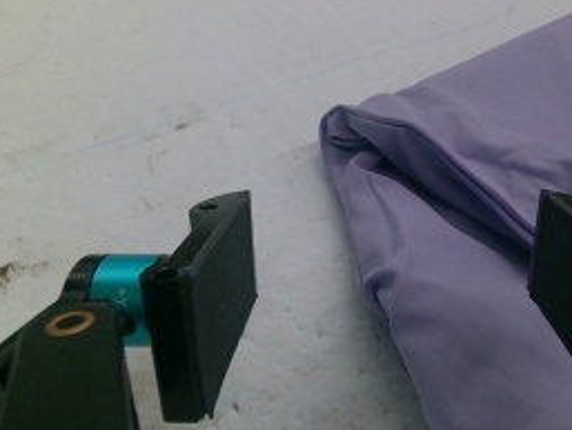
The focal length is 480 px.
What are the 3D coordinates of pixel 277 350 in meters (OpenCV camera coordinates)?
(-0.002, 0.036, 0.128)

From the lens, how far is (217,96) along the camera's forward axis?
0.202 m

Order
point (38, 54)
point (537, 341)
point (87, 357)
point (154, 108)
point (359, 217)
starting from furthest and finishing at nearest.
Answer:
point (38, 54) > point (154, 108) > point (359, 217) > point (537, 341) > point (87, 357)

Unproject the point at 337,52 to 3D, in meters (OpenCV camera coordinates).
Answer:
(0.025, -0.078, 0.230)

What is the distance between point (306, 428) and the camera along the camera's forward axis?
4.49 inches

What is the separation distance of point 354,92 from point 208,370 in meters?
0.157

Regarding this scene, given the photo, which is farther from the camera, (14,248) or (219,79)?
(219,79)

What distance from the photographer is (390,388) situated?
0.119 meters

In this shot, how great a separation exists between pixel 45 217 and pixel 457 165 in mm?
127

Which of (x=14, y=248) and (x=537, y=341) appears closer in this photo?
(x=537, y=341)

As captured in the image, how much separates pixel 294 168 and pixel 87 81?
0.309ft

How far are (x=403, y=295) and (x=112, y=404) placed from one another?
7.1 centimetres

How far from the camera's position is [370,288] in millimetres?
124

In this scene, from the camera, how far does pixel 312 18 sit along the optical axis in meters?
0.251

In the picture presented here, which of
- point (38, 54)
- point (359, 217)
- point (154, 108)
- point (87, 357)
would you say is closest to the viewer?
point (87, 357)

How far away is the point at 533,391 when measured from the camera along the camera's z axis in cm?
9.5

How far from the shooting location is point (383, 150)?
0.163 meters

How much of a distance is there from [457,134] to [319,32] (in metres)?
0.106

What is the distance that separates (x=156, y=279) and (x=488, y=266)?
98 mm

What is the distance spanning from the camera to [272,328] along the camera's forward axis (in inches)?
5.20

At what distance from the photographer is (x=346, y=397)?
0.119 m

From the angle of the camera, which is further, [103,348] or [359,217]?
[359,217]

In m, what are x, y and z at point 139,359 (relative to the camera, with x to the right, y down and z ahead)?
(-0.031, 0.031, 0.109)
